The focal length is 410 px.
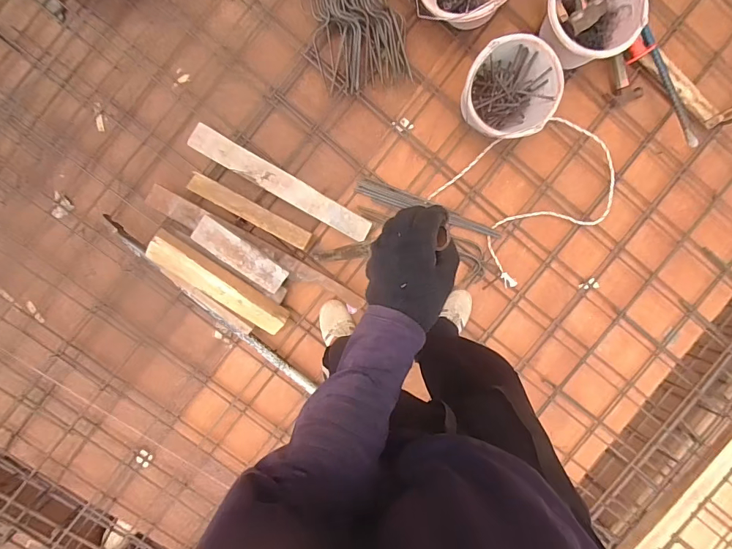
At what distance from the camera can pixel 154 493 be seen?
1.31 m

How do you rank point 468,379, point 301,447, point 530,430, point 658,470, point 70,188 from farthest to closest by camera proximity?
point 658,470 > point 70,188 > point 468,379 > point 530,430 > point 301,447

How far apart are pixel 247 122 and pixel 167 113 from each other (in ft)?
0.73

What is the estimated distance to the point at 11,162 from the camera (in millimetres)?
1165

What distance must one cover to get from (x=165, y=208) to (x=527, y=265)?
3.441ft

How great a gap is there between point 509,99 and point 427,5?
329mm

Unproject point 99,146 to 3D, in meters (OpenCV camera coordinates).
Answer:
(-0.747, -0.359, 1.158)

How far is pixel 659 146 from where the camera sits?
4.124ft

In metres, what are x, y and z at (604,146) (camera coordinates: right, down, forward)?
(0.707, -0.379, 1.225)

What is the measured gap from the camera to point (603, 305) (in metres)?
1.27

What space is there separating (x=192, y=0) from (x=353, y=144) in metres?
0.60

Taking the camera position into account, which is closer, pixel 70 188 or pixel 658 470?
pixel 70 188

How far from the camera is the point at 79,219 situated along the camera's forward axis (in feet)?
3.91

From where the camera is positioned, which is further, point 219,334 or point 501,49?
point 219,334

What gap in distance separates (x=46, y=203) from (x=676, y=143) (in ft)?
6.02

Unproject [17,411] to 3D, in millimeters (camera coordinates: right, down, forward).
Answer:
(-1010, 396, 1198)

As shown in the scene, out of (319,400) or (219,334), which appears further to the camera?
(219,334)

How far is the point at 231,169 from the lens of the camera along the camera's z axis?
3.671 feet

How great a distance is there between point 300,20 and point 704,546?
83.98 inches

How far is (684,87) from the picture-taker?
1.21m

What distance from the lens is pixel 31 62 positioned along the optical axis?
45.20 inches

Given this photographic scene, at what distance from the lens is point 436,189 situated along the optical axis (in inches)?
48.11

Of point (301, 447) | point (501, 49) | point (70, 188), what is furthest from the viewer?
point (70, 188)
